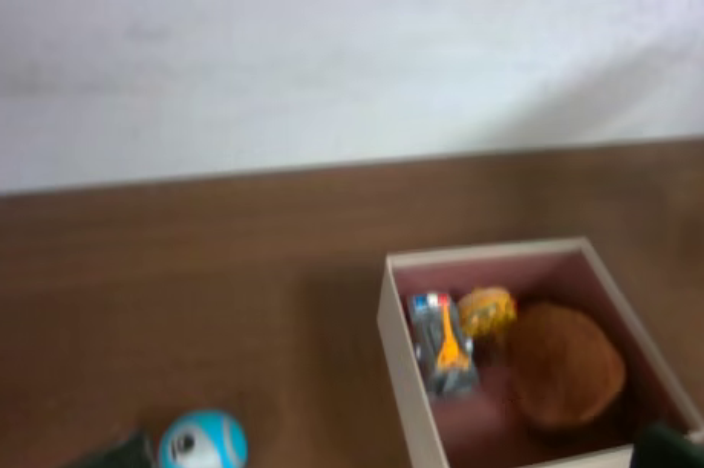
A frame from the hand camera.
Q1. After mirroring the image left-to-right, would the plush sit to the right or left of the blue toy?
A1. left

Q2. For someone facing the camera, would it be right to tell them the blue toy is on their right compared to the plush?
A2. yes

